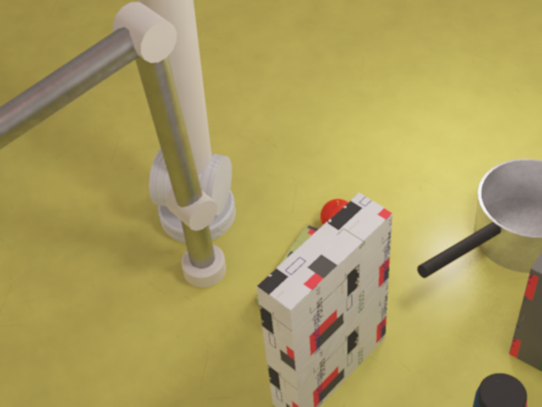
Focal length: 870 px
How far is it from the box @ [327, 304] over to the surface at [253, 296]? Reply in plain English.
About 0.32 m, straight-line.

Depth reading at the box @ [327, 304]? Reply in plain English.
1.12 m, roughly.

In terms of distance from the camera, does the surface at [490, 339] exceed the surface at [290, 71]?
no

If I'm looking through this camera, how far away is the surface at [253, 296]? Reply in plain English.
The surface at [253, 296] sits about 1.43 m away.

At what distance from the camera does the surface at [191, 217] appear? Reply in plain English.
The depth is 1.31 m.

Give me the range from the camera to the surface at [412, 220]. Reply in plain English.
I'd say 1.51 m.

